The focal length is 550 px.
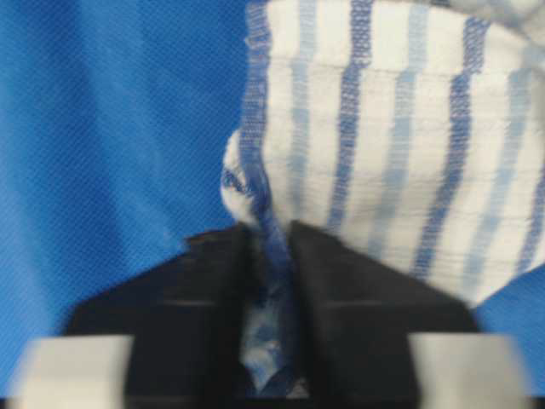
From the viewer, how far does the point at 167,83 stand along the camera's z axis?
16.8 cm

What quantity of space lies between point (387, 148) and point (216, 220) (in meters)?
0.059

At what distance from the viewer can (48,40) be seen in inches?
6.49

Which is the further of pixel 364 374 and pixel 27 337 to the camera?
pixel 27 337

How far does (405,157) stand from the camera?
14.3cm

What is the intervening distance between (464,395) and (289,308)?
67 mm

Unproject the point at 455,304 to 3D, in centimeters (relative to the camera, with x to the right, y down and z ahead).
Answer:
(2.9, 1.5, 8.8)

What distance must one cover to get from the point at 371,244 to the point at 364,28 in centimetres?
5.7

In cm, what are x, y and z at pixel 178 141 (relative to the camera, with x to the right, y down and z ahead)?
(-2.8, -2.2, 17.0)

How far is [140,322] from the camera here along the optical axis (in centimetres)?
8.3

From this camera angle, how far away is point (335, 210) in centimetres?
14.8

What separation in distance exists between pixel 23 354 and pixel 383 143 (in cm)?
13.0

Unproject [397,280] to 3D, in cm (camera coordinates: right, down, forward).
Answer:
(2.3, 1.2, 10.0)

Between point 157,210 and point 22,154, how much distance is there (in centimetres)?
4.4

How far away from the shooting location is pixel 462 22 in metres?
0.138

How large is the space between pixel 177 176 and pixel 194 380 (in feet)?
0.328

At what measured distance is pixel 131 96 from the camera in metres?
0.168

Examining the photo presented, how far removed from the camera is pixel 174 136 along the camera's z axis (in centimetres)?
17.0

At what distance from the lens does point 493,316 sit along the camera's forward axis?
174 mm

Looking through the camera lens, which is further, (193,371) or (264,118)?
(264,118)

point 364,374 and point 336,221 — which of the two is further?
point 336,221
